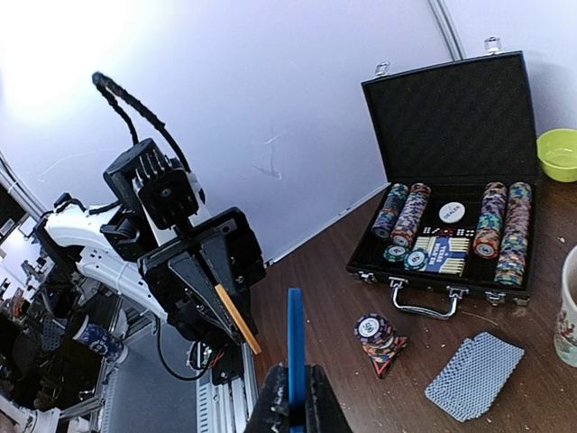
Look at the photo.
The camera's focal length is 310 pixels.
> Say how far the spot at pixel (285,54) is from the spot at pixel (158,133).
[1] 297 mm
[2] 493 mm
[1] 297 mm
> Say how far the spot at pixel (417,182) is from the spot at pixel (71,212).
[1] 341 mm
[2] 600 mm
[2] 600 mm
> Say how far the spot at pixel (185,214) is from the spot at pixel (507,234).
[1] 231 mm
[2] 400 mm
[2] 400 mm
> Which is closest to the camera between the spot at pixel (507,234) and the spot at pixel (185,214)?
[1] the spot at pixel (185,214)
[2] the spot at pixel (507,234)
[1] the spot at pixel (185,214)
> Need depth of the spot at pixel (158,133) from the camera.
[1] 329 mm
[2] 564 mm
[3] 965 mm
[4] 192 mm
[2] 564 mm
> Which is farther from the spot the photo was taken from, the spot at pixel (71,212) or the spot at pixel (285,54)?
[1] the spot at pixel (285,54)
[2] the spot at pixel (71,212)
[1] the spot at pixel (285,54)
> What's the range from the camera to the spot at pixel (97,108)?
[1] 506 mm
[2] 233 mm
[1] 506 mm
